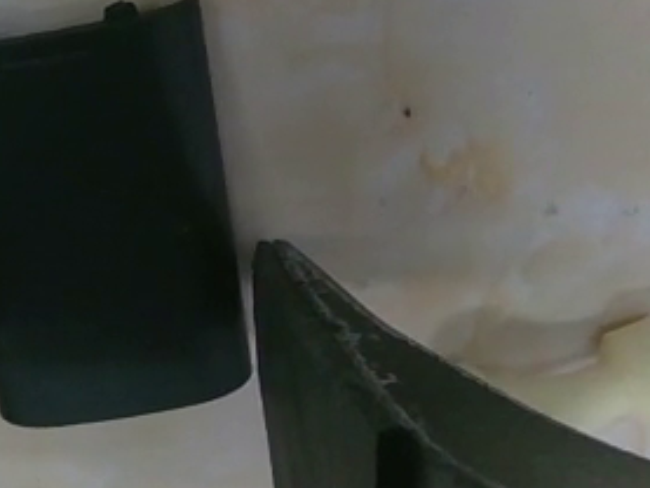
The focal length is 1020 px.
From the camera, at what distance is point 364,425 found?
3.52 inches

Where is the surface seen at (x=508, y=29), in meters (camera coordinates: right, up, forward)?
(0.024, 0.029, 0.140)

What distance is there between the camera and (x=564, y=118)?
5.92 inches

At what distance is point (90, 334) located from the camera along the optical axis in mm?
149

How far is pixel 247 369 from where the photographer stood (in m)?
0.165

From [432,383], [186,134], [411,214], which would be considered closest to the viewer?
[432,383]

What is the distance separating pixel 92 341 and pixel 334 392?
6.2 cm

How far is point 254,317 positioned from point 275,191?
1.8 centimetres

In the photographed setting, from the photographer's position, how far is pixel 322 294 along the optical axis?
0.412ft

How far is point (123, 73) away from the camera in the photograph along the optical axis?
127 millimetres

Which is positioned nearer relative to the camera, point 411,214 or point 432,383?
point 432,383

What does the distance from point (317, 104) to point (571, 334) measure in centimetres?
6.2

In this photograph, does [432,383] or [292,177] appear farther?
[292,177]

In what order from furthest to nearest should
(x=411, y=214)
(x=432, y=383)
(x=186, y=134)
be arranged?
1. (x=411, y=214)
2. (x=186, y=134)
3. (x=432, y=383)

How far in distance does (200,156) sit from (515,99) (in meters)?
0.044

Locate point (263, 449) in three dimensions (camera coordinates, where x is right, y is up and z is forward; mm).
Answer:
(-11, -35, 180)

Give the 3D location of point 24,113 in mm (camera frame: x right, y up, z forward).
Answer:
(-39, 17, 127)

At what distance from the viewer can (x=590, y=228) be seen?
0.164 m

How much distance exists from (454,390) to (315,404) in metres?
0.015

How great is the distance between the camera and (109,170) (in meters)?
0.134

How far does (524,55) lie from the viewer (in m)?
0.143
